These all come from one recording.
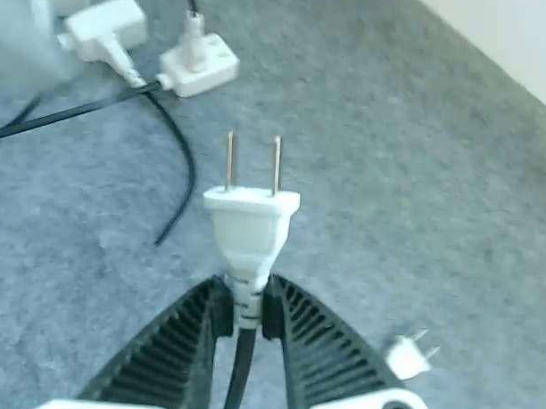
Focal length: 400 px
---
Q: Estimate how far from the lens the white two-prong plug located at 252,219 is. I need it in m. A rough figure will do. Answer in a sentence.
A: In camera coordinates, the white two-prong plug located at 252,219 has a depth of 0.11 meters.
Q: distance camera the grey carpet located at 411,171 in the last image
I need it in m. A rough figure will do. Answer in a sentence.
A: The grey carpet located at 411,171 in the last image has a depth from the camera of 0.31 meters.
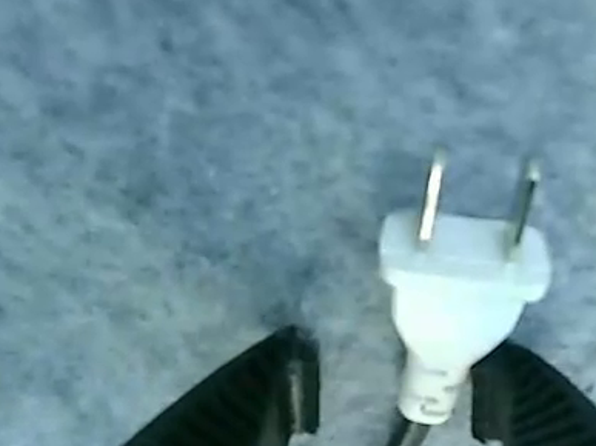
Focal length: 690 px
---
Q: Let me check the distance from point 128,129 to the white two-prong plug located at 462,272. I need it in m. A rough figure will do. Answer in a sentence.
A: Going straight from point 128,129 to the white two-prong plug located at 462,272 covers 0.06 meters.
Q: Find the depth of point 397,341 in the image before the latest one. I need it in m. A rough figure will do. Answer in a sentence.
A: The picture puts point 397,341 in the image before the latest one at a depth of 0.25 meters.
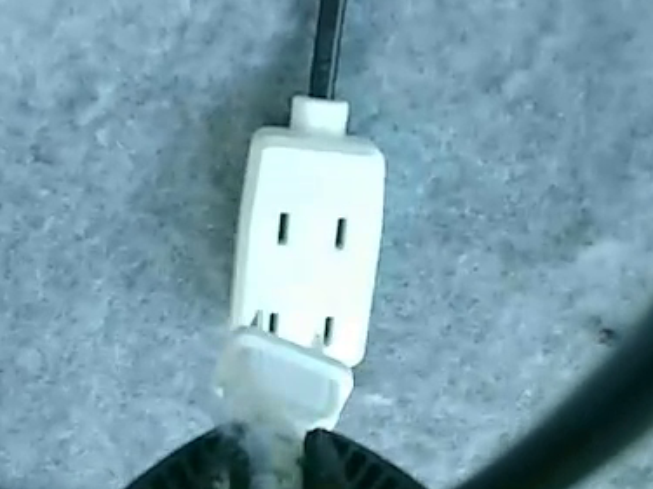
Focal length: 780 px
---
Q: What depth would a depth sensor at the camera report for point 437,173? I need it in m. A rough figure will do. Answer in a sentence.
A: Judging by eye, point 437,173 is 0.18 meters from the camera.
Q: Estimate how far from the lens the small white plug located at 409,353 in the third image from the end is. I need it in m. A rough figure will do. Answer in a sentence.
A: The small white plug located at 409,353 in the third image from the end sits 0.25 meters from the camera.
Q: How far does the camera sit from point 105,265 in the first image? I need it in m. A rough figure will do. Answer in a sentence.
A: From where the picture was taken, point 105,265 in the first image is about 0.24 meters away.
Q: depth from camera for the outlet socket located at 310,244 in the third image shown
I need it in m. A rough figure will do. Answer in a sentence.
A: Measured from the camera, the outlet socket located at 310,244 in the third image shown is 0.16 meters away.
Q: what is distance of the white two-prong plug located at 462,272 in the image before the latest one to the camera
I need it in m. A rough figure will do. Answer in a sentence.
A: The white two-prong plug located at 462,272 in the image before the latest one lies at roughly 0.10 meters from the camera.
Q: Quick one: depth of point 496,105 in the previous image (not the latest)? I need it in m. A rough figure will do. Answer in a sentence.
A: The depth of point 496,105 in the previous image (not the latest) is 0.10 meters.
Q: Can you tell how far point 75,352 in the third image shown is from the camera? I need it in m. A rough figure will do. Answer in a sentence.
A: Measured from the camera, point 75,352 in the third image shown is 0.18 meters away.
